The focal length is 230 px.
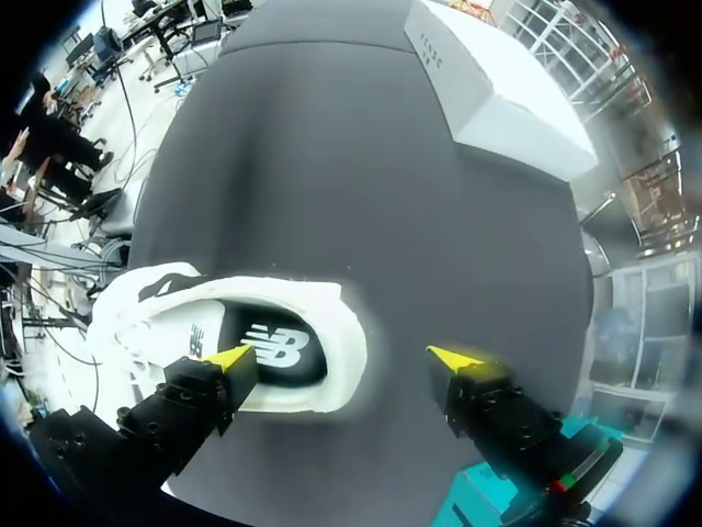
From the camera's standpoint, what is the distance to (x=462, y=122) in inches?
8.53

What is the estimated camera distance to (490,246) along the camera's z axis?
0.742 ft

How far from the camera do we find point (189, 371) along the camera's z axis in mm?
65

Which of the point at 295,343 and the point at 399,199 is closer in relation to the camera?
the point at 295,343

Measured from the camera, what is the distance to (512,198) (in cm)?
23.9

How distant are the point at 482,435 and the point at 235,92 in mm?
408

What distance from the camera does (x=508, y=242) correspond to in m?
0.23

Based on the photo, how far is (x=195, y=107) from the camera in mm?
232

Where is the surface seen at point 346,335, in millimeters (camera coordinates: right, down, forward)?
(1, 35, 115)

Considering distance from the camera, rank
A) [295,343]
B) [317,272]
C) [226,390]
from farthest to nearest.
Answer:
[317,272]
[295,343]
[226,390]

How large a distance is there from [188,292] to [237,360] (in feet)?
0.21

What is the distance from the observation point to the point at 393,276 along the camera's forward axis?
214mm

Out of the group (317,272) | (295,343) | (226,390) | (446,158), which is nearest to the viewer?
(226,390)

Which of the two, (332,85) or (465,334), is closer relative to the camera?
(465,334)

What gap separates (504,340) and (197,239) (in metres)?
0.36

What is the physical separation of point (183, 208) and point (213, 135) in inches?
4.01

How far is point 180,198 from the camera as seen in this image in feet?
0.69

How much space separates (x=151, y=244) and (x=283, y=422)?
0.799ft

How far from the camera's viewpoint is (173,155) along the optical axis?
218 mm

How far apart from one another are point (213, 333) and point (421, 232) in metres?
0.20

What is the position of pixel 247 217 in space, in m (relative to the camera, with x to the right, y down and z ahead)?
(-0.095, -0.048, 0.212)

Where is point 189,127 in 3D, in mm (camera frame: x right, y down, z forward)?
(-214, -192, 226)

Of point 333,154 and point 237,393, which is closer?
point 237,393
